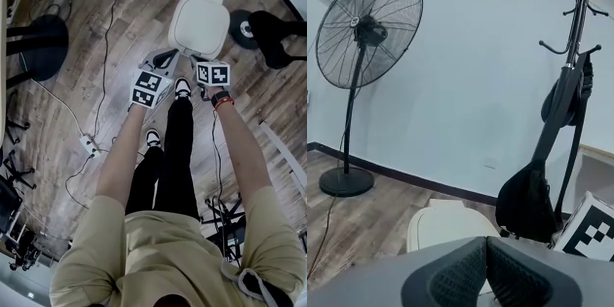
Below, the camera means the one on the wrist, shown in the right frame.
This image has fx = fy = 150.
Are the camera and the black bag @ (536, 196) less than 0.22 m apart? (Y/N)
N
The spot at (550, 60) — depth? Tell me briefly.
Close to 1.011 m.
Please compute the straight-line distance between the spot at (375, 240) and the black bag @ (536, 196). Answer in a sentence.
They're about 0.796 m apart.
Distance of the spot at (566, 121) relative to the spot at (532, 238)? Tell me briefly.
Roughly 0.526 m.
